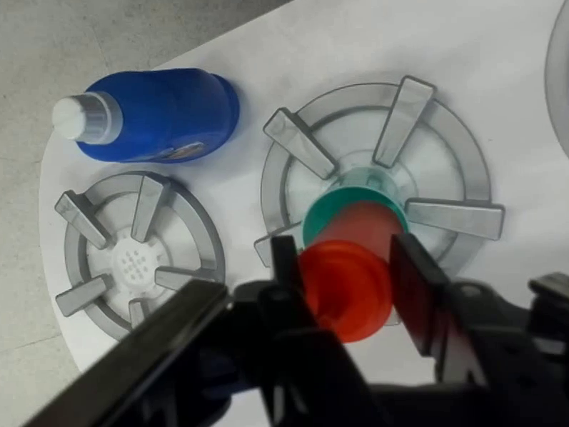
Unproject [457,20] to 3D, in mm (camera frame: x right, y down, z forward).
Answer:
(93, -105, 291)

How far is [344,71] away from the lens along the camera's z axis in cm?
31.4

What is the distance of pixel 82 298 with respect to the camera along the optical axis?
376 millimetres

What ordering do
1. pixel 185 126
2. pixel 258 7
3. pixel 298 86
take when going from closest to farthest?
pixel 185 126 → pixel 298 86 → pixel 258 7

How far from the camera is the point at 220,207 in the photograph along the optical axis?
35.2 centimetres

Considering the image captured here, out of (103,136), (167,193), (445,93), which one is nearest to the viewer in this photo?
(103,136)

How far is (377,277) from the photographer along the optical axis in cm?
16.3

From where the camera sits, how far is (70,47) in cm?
89.4

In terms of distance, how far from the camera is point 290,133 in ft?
0.997

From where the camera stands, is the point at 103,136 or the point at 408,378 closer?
the point at 103,136

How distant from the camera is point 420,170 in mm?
302

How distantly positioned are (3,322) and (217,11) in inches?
30.09

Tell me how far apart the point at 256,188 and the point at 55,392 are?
91.8cm

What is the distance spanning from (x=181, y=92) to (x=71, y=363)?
2.966ft

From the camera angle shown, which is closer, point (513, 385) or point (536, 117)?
point (513, 385)

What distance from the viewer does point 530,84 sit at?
0.933 ft

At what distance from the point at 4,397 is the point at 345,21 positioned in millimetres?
1134

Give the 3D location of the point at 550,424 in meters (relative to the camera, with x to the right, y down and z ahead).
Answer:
(0.038, 0.030, 0.077)

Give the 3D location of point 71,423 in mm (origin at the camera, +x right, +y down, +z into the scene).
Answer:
(-33, 33, 80)

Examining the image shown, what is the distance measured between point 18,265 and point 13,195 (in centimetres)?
14.3

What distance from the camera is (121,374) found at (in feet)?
0.307

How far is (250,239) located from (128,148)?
117mm
